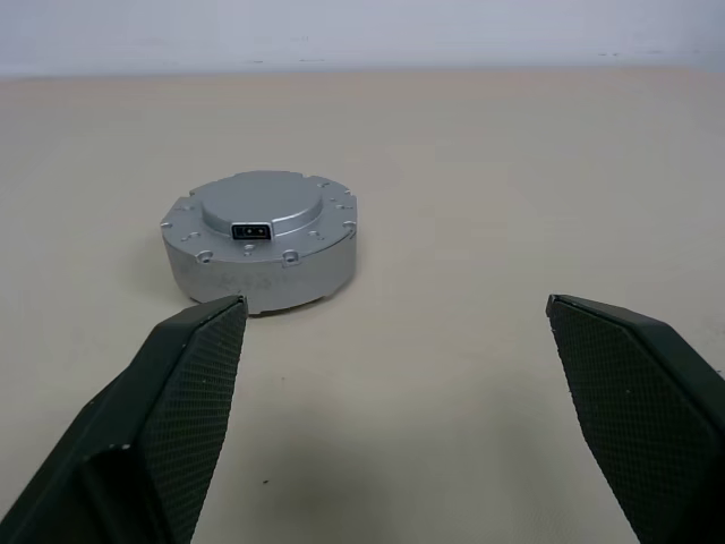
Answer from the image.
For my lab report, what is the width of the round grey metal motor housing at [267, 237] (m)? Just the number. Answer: 0.083
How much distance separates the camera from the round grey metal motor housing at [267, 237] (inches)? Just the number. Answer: 7.5
